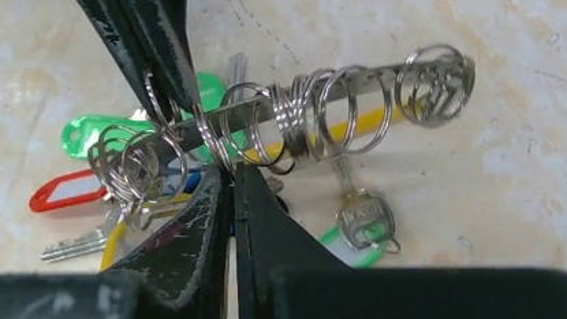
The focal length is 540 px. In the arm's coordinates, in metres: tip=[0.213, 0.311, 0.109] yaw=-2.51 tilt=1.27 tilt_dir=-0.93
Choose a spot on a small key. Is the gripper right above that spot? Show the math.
Small key: pixel (365, 221)
Where the gripper would land: (246, 233)
Gap right in the picture ≈ 0.053 m
Gap up in the picture ≈ 0.005 m
Picture right, in the arm's axes = (cos(yaw), sin(yaw)) = (cos(-2.51), sin(-2.51)) = (-0.807, -0.590)
Picture up, in the arm's axes = (-sin(yaw), cos(yaw)) = (0.590, -0.807)
Move = gap right · picture right + gap up · picture up = 0.053 · (-0.807, -0.590) + 0.005 · (0.590, -0.807) = (-0.040, -0.035) m
Target = tip + move = (0.213, 0.311) + (-0.040, -0.035) = (0.173, 0.276) m
Distance to move = √((-0.040)² + (-0.035)²) = 0.053 m
Lined up (within 0.02 m)? 0.053 ≥ 0.02, so no
